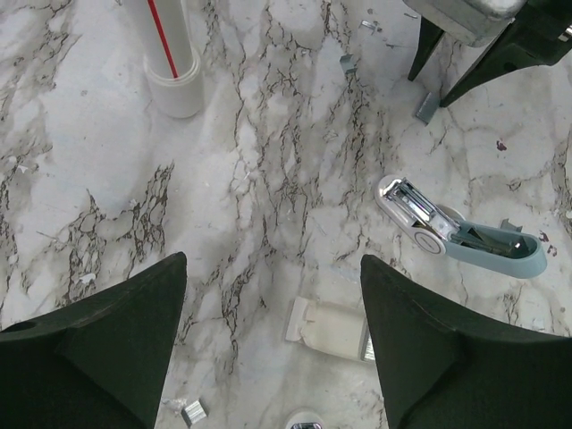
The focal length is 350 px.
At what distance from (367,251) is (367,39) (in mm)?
175

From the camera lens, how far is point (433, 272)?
25.3 centimetres

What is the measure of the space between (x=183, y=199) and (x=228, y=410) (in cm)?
13.9

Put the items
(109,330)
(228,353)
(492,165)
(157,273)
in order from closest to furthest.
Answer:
(109,330), (157,273), (228,353), (492,165)

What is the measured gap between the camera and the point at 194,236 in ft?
0.777

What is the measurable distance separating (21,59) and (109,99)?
0.068 metres

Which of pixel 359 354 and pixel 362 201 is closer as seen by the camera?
pixel 359 354

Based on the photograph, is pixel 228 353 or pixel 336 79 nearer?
pixel 228 353

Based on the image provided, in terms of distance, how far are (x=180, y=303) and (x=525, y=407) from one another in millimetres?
120

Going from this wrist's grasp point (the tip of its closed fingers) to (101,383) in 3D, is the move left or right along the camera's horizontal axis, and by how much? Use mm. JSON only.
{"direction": "left", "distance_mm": 38}

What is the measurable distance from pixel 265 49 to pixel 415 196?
0.526ft

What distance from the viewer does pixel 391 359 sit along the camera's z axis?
106mm

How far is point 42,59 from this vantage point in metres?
0.248

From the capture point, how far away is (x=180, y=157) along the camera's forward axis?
0.246 metres

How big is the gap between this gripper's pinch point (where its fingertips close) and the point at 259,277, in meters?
0.091

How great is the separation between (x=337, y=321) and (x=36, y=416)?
7.44 inches

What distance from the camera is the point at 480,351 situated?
57mm

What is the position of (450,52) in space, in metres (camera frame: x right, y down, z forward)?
(0.137, -0.142, 0.295)

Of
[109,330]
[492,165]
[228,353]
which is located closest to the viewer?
[109,330]

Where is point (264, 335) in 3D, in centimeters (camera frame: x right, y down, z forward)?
(-1.6, 7.7, 22.9)

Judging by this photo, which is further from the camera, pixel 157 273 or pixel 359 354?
pixel 359 354

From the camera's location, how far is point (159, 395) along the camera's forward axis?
118mm

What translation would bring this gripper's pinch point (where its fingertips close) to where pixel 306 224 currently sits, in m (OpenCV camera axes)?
(0.019, -0.015, 0.099)

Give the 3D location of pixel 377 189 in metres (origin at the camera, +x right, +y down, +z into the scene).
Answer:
(0.064, -0.022, 0.255)

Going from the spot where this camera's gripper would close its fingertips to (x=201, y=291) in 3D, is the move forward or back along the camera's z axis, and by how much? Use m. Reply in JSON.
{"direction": "forward", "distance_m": 0.081}

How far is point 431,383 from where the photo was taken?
77mm

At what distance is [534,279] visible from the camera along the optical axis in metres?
0.263
